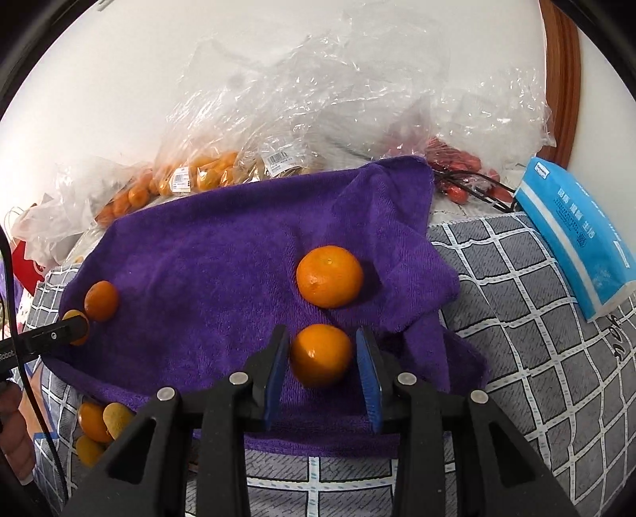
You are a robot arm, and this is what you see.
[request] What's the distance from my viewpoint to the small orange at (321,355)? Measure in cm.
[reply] 10.8 cm.
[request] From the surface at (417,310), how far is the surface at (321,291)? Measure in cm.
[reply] 5.5 cm.
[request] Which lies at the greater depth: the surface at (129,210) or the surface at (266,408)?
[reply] The surface at (129,210).
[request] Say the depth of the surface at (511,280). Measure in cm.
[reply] 14.9 cm.
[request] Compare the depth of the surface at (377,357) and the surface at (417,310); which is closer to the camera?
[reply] The surface at (377,357).
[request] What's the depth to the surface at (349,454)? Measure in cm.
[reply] 9.3 cm.
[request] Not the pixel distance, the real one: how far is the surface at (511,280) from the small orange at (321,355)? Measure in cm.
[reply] 15.6 cm.
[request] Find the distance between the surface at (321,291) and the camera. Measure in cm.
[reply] 14.1 cm.
